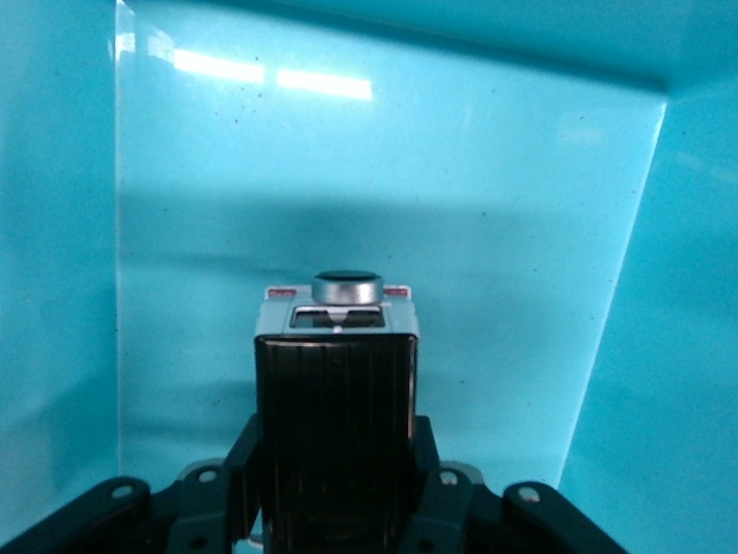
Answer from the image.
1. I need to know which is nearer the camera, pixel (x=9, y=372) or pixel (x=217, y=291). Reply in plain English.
In this photo, of pixel (x=9, y=372) and pixel (x=217, y=291), the one closer to the camera is pixel (x=9, y=372).
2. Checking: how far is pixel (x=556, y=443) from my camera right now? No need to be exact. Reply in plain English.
The distance between the lens and pixel (x=556, y=443) is 232 millimeters.
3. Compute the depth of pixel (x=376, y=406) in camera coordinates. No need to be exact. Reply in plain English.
The camera's distance to pixel (x=376, y=406) comes out to 122 millimeters.
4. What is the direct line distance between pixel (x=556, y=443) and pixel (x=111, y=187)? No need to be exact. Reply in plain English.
Straight-line distance, pixel (x=556, y=443) to pixel (x=111, y=187): 236 millimeters.
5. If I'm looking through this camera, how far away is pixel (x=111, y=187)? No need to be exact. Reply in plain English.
Judging by eye, pixel (x=111, y=187) is 161 millimeters from the camera.
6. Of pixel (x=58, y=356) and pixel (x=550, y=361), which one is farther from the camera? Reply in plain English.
Of pixel (x=550, y=361) and pixel (x=58, y=356), the one with the larger depth is pixel (x=550, y=361).
